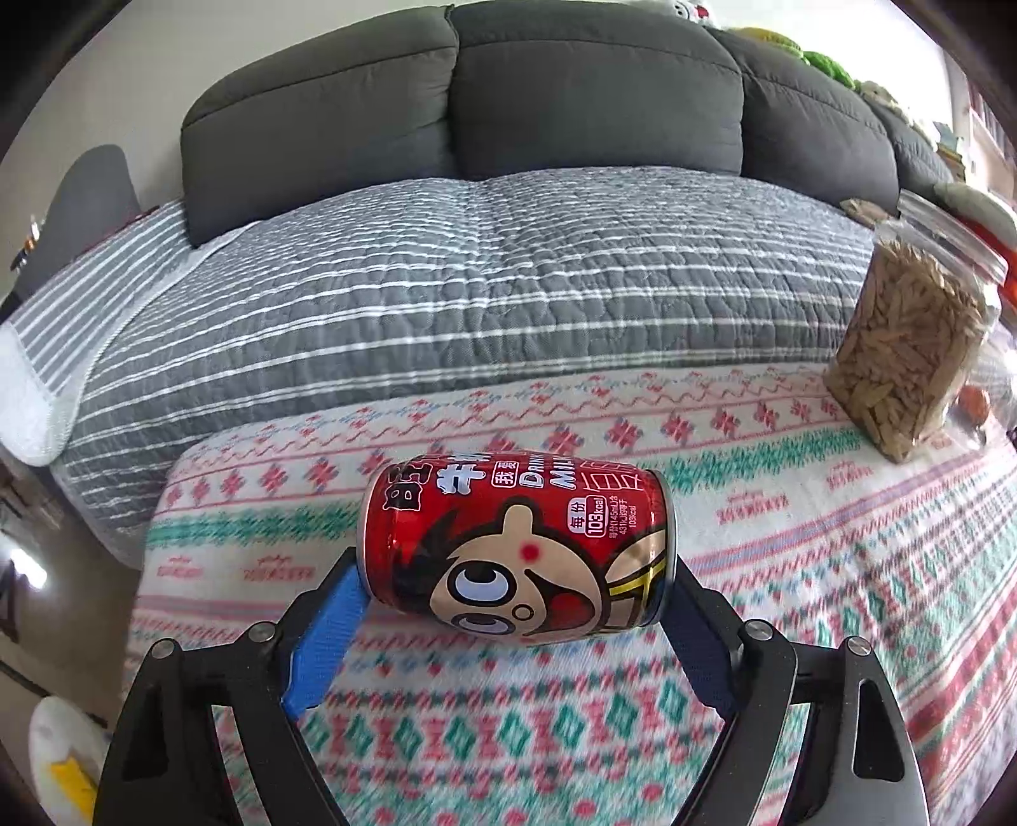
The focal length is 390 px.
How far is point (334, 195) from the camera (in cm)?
51.4
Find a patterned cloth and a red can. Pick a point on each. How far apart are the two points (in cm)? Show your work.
Patterned cloth: pixel (439, 727), depth: about 10.3 cm
Red can: pixel (534, 549), depth: about 9.2 cm
Gap across the image: about 7.4 cm
Depth gap = 10.3 - 9.2 = 1.1 cm
Straight-line distance = sqrt(gap across the image^2 + depth gap^2) = sqrt(7.4^2 + 1.1^2) = 7.5 cm
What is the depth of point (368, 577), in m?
0.099
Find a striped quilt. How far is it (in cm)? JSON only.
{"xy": [400, 288], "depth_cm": 21.6}
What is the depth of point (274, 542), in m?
0.151
